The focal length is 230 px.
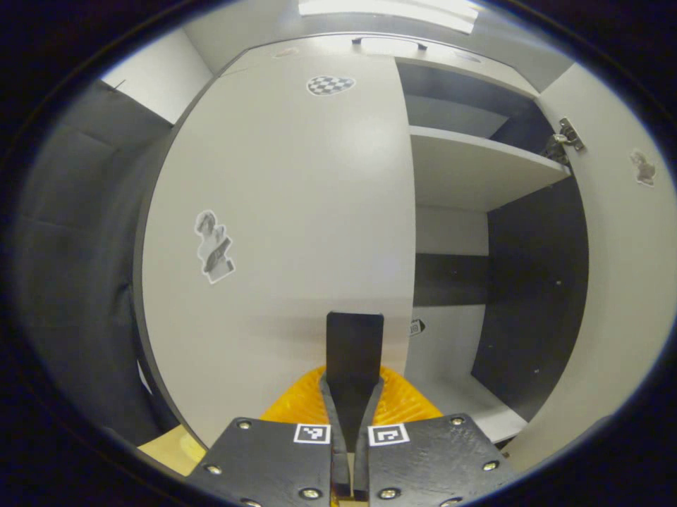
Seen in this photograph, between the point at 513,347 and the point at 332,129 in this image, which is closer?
the point at 332,129

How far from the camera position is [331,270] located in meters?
0.151

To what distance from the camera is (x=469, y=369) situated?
0.417 meters

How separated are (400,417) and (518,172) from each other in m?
0.324

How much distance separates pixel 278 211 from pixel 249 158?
0.066 metres

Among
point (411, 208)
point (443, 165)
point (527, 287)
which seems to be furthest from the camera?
point (527, 287)

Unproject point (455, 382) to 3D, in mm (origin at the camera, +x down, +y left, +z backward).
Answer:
(347, -275, -398)

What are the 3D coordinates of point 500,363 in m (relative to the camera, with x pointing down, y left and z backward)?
(0.251, -0.321, -0.311)

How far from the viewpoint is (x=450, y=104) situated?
0.270 metres

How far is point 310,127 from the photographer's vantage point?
0.163 meters

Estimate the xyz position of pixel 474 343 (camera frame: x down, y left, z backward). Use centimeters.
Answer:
(23.9, -31.7, -41.7)

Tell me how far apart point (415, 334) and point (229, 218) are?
429 millimetres

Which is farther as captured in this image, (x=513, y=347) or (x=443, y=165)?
(x=513, y=347)

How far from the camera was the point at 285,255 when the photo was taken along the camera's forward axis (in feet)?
0.506

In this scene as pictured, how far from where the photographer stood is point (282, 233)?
6.13 inches

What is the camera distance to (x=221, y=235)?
0.160 meters

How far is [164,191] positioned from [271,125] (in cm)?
13.2

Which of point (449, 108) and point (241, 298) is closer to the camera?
point (241, 298)

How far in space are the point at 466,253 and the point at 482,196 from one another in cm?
15.0

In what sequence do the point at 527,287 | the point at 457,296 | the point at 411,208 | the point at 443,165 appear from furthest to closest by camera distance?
1. the point at 457,296
2. the point at 527,287
3. the point at 443,165
4. the point at 411,208

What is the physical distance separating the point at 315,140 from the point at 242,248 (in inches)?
4.41

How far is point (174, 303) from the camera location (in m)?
0.161

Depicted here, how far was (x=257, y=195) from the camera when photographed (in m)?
0.160
